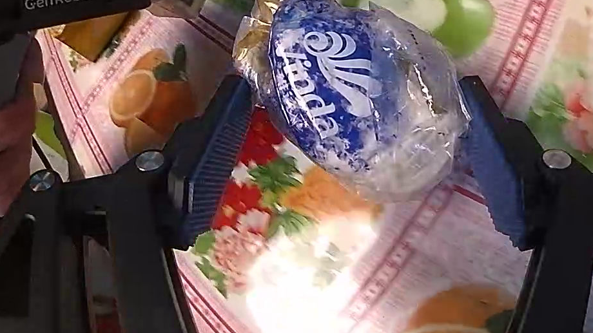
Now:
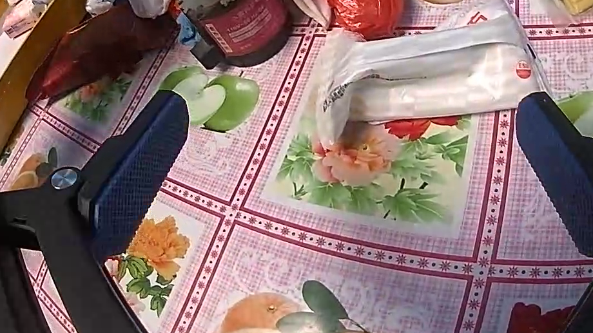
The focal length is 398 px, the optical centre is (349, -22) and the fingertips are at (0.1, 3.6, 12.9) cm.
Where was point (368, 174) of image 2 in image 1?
out of view
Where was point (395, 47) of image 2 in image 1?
out of view
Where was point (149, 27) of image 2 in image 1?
out of view
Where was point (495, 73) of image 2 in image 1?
out of view
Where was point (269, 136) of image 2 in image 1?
[510, 78]
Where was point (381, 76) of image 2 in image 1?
out of view
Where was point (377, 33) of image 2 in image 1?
out of view
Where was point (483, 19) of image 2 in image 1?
out of view
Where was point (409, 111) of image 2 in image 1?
out of view
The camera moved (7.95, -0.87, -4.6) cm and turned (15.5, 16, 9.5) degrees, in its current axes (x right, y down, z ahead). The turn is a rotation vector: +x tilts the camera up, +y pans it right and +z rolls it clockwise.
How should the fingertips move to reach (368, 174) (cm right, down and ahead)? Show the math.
Match in image 1: out of view, so can't triangulate
Depth ≈ 17.1 cm
Right of the camera ≈ 0.9 cm
Down from the camera ≈ 9.2 cm
From the fingertips = (right, down, depth) - fingertips = (0.9, 9.2, 17.1) - (0.1, 3.6, 12.9) = (0.8, 5.6, 4.2) cm
Is that point where the fingertips would close? no
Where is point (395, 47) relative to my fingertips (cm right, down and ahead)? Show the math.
Match in image 1: out of view, so can't triangulate
Depth ≈ 17.2 cm
Right of the camera = (x - centre x) * depth / focal length = (395 - 349) * 17.2 / 398 = 2.0 cm
Down from the camera = (y - centre y) * depth / focal length = (47 - (-22)) * 17.2 / 398 = 3.0 cm
From the fingertips = (right, down, depth) - fingertips = (2.0, 3.0, 17.2) - (0.1, 3.6, 12.9) = (1.9, -0.6, 4.3) cm
Is that point where the fingertips would close? no
